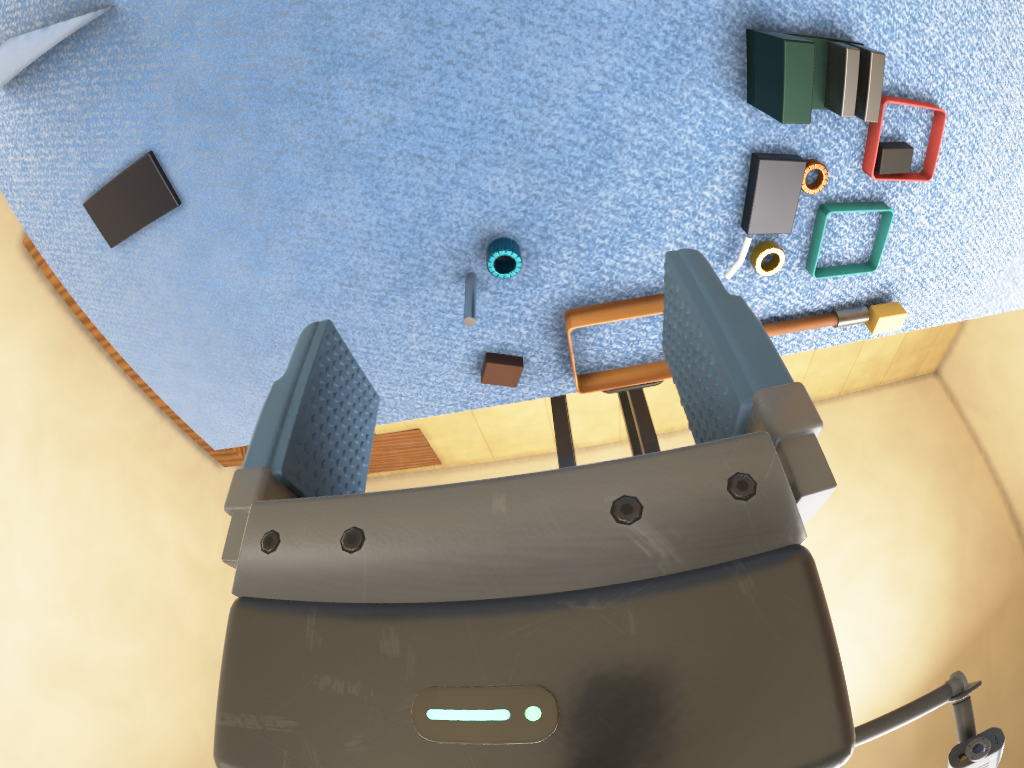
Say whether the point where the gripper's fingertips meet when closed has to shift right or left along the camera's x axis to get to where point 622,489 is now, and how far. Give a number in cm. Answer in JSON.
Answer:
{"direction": "right", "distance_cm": 1.9}

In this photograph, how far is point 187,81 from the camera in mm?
269

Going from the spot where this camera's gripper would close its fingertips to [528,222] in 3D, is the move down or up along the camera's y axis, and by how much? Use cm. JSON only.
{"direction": "up", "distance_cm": 14.5}

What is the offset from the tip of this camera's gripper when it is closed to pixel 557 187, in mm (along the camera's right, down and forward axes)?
(46, -171, 266)

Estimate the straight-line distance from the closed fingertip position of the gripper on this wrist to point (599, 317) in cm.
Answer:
38.0

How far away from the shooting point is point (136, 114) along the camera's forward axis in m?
0.276

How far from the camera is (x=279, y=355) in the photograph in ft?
1.777

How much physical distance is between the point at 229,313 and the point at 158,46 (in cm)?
33.3

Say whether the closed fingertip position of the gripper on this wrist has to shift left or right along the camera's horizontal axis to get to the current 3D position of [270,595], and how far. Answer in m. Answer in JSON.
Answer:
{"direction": "left", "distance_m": 0.038}

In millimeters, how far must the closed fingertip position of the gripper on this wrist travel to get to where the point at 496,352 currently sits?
430

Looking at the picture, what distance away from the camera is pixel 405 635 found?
2.14 inches

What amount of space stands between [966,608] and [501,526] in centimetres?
238.1

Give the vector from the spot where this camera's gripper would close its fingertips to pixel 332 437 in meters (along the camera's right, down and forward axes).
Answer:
(-0.045, 0.030, -0.018)

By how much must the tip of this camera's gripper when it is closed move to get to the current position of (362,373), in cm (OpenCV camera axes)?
(-4.5, 1.2, 0.7)

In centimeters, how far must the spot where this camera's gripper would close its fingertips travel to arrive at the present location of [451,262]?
35.0

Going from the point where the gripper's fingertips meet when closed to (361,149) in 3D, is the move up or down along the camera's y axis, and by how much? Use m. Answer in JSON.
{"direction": "up", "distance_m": 0.198}

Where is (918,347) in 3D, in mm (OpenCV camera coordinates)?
(2089, -188, 1634)

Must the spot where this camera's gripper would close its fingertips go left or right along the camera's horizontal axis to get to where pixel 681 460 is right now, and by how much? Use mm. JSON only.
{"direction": "right", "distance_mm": 28}

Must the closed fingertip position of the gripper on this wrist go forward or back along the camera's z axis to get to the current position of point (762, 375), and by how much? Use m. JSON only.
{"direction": "back", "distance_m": 0.053}

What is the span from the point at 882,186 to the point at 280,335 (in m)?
0.769
